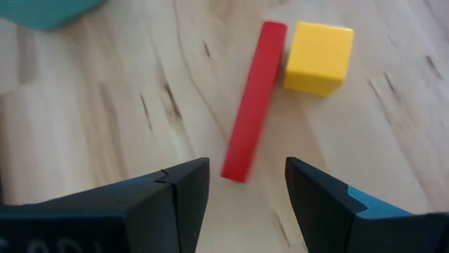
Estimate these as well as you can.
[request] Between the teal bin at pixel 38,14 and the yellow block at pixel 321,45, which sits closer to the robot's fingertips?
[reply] yellow block
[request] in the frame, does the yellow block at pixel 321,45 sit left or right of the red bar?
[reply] right
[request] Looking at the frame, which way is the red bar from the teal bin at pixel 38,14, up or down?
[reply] down
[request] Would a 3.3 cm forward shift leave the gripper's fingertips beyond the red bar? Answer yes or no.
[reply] yes
